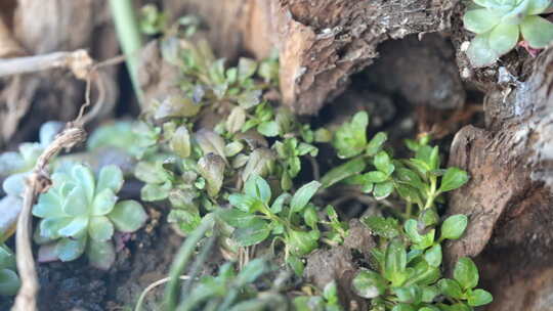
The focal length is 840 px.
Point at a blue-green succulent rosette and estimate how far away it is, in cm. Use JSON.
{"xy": [84, 215], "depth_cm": 30.9}
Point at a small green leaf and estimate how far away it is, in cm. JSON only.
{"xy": [343, 172], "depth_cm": 31.7}
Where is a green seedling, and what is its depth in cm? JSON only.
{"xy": [279, 219], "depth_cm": 29.1}
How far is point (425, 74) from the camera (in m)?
0.363
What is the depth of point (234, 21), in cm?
37.7
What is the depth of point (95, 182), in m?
0.325
